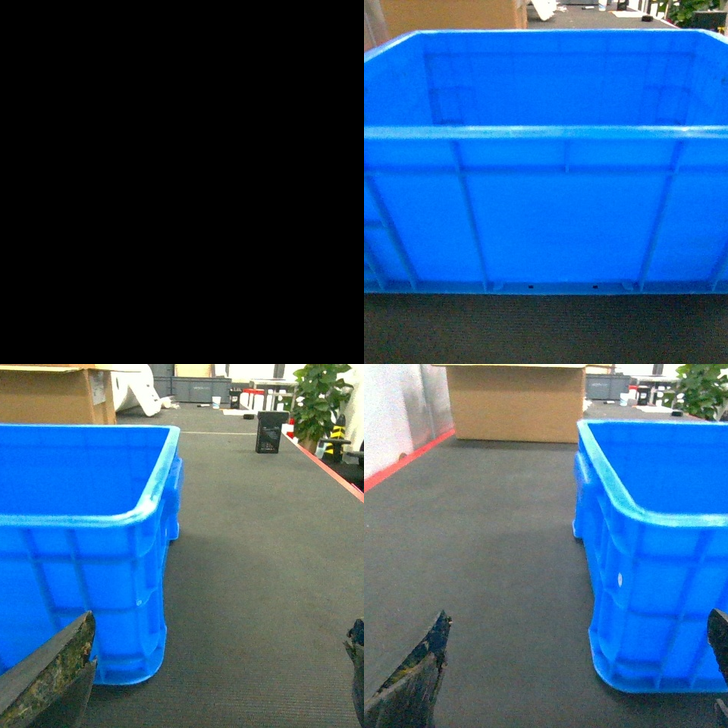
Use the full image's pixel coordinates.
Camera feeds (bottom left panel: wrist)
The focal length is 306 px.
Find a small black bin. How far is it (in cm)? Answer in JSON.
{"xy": [270, 433], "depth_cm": 102.1}
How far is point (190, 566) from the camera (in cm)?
44.3
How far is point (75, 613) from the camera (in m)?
0.23
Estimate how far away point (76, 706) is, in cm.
8.6
